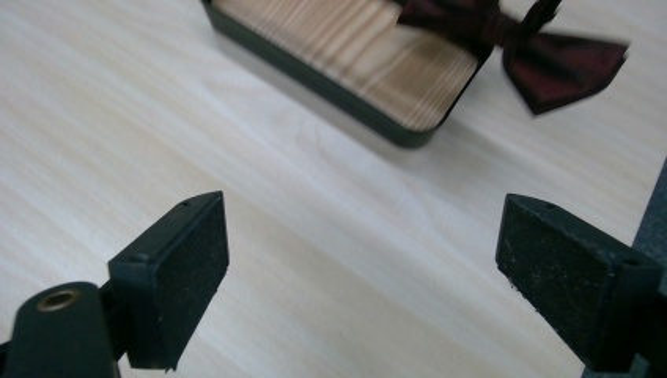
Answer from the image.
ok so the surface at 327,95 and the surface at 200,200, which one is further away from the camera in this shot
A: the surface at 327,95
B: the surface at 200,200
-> A
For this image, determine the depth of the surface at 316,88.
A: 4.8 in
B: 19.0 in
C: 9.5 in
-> C
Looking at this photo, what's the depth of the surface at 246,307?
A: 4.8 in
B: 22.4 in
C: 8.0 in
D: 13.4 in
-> C
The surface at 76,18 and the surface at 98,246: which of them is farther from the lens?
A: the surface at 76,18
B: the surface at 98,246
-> A
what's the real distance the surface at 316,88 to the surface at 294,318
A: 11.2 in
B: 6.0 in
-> B
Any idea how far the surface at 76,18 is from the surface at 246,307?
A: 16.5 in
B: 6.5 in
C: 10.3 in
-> C
